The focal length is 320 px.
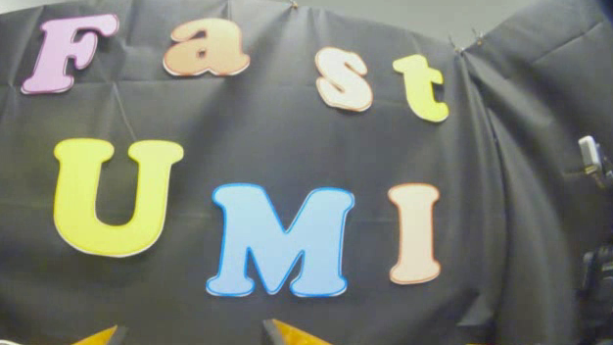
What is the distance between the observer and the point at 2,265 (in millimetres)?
490

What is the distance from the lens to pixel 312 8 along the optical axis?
103.6 cm

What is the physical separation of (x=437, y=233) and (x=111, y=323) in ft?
3.173

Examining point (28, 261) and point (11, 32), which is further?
point (11, 32)

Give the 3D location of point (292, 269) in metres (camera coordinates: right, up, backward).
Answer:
(-0.024, -0.273, -0.762)

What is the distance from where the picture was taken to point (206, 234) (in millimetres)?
707

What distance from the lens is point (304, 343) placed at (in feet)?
0.457

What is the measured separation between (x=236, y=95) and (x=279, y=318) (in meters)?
0.679

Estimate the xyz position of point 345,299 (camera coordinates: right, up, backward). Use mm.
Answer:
(128, -372, -779)

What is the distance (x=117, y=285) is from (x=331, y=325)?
572 mm

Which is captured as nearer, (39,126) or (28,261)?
(28,261)

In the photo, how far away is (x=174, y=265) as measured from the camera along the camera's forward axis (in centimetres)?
66.5

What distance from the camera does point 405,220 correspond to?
34.64 inches

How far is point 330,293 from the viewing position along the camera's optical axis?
77.0 cm

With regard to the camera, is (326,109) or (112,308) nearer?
(112,308)

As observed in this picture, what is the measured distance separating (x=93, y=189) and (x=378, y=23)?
121.9 centimetres

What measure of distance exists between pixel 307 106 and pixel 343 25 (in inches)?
17.88

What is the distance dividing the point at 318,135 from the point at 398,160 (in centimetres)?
26.5

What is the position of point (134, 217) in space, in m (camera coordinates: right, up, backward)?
(-0.404, -0.122, -0.654)

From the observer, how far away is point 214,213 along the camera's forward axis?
2.382 feet

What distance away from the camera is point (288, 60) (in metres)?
0.917
